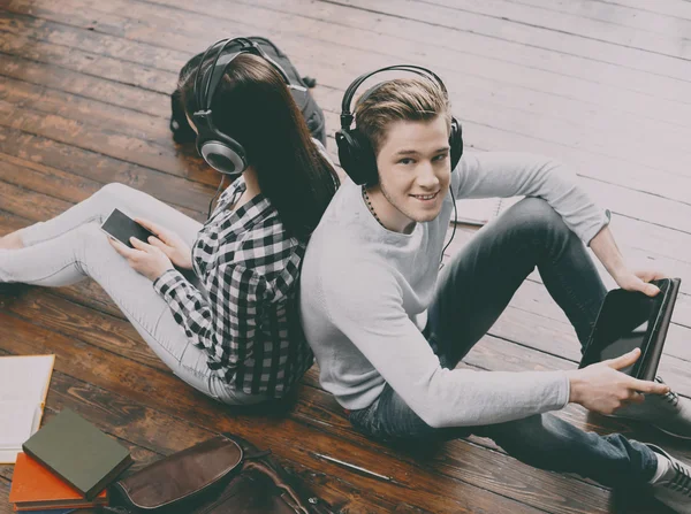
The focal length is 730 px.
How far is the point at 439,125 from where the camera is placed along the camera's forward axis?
1316 mm

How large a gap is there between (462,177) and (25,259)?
1161 mm

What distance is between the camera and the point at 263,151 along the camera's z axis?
1.38 m

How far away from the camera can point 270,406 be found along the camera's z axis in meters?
1.87

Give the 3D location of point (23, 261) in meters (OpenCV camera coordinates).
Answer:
(-0.85, 0.01, 1.94)

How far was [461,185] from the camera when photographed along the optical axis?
1604 millimetres

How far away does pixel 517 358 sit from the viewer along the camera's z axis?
6.42 ft

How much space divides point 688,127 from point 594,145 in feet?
1.15

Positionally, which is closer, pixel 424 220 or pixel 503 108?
pixel 424 220

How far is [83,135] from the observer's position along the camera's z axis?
2.59 meters

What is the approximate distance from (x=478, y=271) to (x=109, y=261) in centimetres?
87

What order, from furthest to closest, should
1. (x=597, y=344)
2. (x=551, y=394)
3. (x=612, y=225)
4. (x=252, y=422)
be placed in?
(x=612, y=225), (x=252, y=422), (x=597, y=344), (x=551, y=394)

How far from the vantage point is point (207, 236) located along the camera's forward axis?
1.55 m

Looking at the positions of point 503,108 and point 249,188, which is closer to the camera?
point 249,188

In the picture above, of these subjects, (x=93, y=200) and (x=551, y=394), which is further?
(x=93, y=200)

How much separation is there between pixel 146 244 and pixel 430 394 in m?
0.83

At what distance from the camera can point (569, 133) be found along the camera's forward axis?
2.50 metres

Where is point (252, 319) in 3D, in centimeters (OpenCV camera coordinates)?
(-19, 12, 147)

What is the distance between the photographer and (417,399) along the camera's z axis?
1320mm

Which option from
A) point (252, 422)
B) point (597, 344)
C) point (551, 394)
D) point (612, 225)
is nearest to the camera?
point (551, 394)

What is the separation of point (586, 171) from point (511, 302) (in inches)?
23.6

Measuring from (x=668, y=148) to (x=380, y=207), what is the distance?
1514mm

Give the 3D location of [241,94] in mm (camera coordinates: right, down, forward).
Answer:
(-190, -296, 1336)
